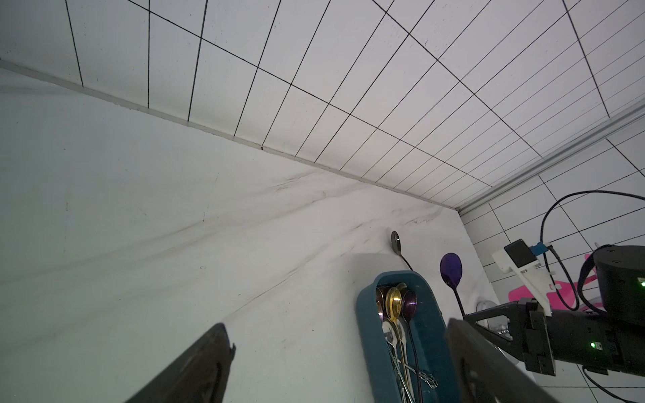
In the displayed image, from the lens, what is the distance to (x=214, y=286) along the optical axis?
0.971 feet

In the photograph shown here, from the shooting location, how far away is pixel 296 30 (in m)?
0.323

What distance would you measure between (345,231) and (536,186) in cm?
65.4

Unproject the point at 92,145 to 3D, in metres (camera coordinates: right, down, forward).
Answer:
(-0.314, -0.069, 0.294)

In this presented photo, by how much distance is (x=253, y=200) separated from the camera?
0.392m

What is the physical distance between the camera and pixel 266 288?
333 mm

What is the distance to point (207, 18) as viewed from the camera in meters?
0.293

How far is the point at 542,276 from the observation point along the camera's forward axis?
0.284 m

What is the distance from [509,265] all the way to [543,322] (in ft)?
0.231

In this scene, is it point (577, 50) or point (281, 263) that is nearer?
point (281, 263)

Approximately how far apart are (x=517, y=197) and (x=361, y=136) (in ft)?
1.970

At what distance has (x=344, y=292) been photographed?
1.338ft

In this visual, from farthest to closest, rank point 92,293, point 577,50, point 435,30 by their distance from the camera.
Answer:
point 577,50 → point 435,30 → point 92,293

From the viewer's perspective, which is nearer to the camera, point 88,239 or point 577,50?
point 88,239

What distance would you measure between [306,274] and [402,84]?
0.367m

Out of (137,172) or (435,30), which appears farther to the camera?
(435,30)

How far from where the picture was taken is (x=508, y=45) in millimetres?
402

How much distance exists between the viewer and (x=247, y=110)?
40.3cm

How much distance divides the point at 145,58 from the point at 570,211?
3.315 feet

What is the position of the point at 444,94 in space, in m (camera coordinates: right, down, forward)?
(0.224, -0.205, 0.460)

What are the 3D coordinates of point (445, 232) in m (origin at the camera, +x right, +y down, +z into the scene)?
(0.368, 0.094, 0.747)

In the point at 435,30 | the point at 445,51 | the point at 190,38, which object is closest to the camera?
the point at 190,38

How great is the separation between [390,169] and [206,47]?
1.528ft
